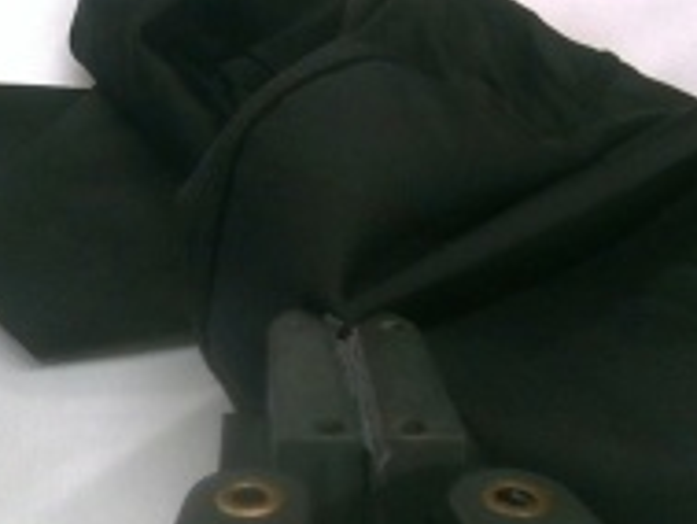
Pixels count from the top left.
- farther from camera: the point at (x=333, y=352) or the point at (x=20, y=252)?
= point at (x=20, y=252)
- please estimate depth for the point at (x=414, y=145)
Answer in inches. A rough figure will do. Number only.
= 5
- What is the distance between the camera and the point at (x=315, y=282), in inches? A rough figure will do. Number only.
= 5
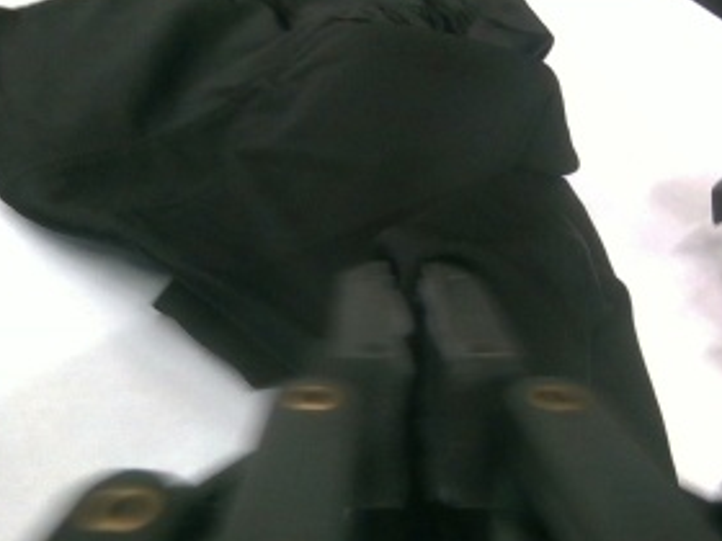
- farther from camera: the point at (x=375, y=150) or the point at (x=11, y=294)?
= point at (x=375, y=150)
- please estimate depth for the point at (x=192, y=209)
Answer in inches. A rough figure will do. Number only.
= 7
- What is the distance between the camera and the point at (x=42, y=246), in inches? A rough figure will do. Number only.
= 7
